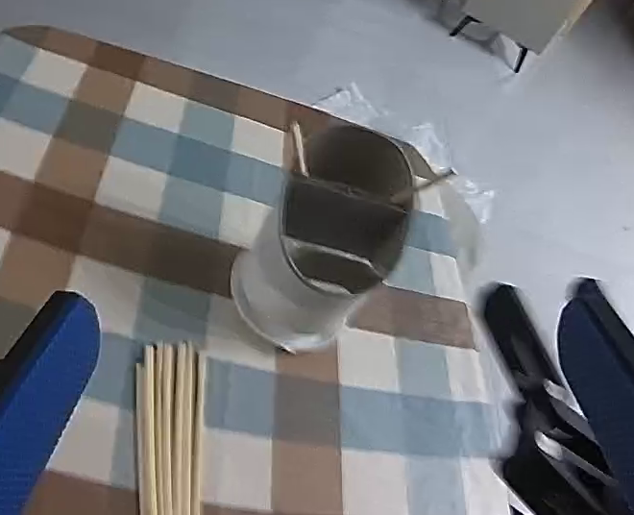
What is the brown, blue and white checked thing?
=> A tablecloth
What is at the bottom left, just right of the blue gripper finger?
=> A bunch of chopsticks
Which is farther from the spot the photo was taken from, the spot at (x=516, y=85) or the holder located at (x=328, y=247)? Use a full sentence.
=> Of the two, the spot at (x=516, y=85) and the holder located at (x=328, y=247), the farther is the spot at (x=516, y=85).
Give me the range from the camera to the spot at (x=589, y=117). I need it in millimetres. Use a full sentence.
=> The range from the camera to the spot at (x=589, y=117) is 2080 mm.
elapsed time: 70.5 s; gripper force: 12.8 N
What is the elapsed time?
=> 70.5 s
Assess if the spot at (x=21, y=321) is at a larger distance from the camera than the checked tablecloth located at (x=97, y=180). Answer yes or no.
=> no
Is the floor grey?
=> Yes, it is
